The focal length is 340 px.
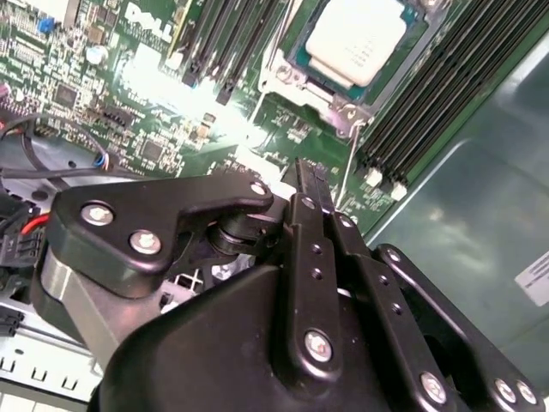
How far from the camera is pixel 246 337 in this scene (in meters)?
0.07

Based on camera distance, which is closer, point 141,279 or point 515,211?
point 141,279

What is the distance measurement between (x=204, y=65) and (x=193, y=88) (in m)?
0.02

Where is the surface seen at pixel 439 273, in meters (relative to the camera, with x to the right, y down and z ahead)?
(0.088, 0.037, 0.180)

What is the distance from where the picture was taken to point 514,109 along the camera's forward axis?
185 millimetres

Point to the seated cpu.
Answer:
(356,39)

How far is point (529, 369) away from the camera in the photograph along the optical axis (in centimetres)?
12.2

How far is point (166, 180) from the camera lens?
96 mm

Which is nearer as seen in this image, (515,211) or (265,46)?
(515,211)

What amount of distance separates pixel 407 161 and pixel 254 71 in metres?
0.11

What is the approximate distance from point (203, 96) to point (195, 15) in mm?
47

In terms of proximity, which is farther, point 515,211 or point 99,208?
point 515,211

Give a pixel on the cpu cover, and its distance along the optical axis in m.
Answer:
[339,106], 0.201 m

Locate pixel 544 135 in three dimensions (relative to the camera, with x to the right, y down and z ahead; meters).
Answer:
(0.130, -0.033, 0.161)

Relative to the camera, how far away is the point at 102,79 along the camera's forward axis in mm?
199

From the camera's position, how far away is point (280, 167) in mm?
229

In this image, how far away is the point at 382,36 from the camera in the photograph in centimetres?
17.9

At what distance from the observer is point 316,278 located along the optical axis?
86mm

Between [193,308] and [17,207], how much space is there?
173mm
